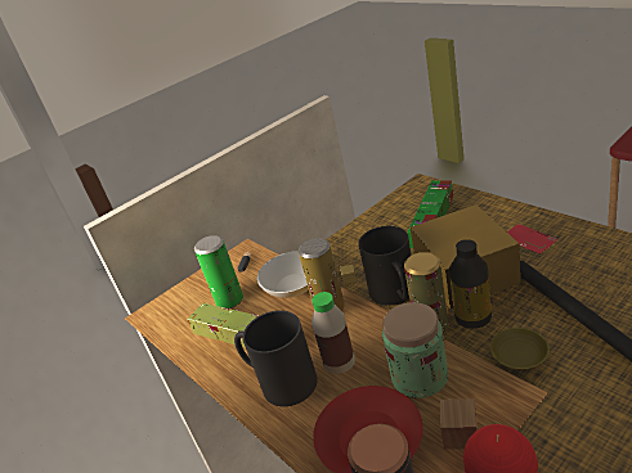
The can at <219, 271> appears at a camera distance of 1037 mm.
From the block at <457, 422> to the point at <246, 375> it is 351 mm.
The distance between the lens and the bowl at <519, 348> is 857 mm.
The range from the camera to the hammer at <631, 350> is 790 mm.
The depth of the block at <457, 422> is 733 mm.
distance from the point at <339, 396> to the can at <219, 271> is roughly 326 mm
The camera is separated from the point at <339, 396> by 840 mm.
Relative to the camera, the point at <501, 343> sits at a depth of 868 mm.
